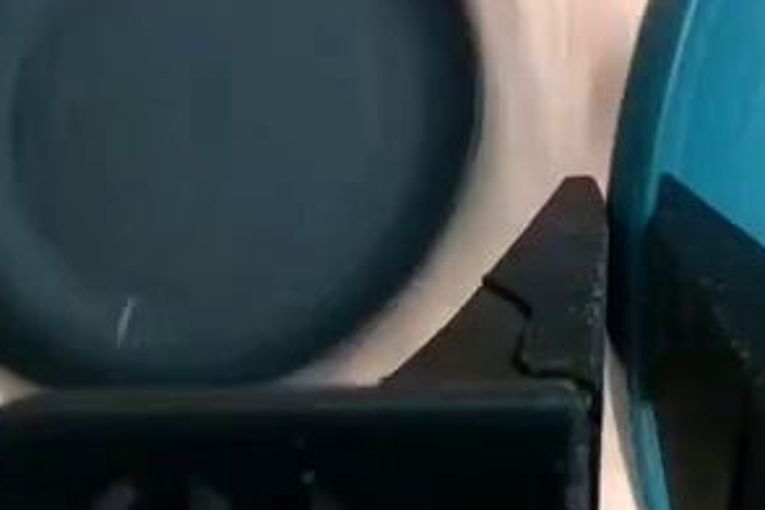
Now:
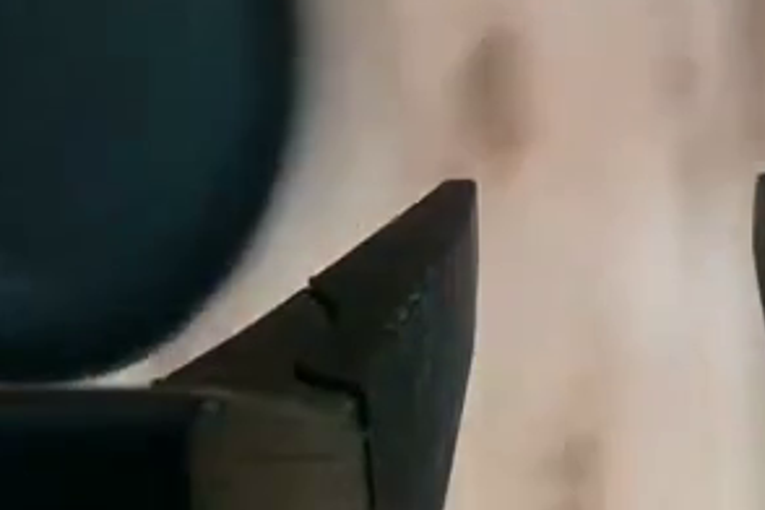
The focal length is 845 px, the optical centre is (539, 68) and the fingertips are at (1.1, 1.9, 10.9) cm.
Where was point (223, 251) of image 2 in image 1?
[396, 279]
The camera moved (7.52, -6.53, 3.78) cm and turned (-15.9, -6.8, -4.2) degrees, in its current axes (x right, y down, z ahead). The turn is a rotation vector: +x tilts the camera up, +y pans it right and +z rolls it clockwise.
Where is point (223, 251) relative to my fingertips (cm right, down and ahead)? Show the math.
Match in image 1: (396, 279)
Lens distortion: small
Without the rotation = (396, 279) rotated by (15.9, 6.8, 4.2) degrees = (495, 32)
Disparity in x = 495 - 223 = 272 px
Pixels from centre = 495 - 539 = -44 px
Depth = (focal length * move right - pixels from centre * move ahead) / disparity = (845 * 7.52 - (-44) * 3.78) / 272 = (6354.4 - (-166.32)) / 272 = 6520.72 / 272 = 24.0 cm
Right of the camera = (x - centre x) * depth / focal length = (223 - 539) * 24.0 / 845 = -9.0 cm
Down from the camera = (y - centre y) * depth / focal length = (251 - 68) * 24.0 / 845 = 5.2 cm
Offset = (right, down, depth) - fingertips = (-9.0, 5.2, 24.0) - (1.1, 1.9, 10.9) = (-10.1, 3.3, 13.1) cm
Between the fingers? no
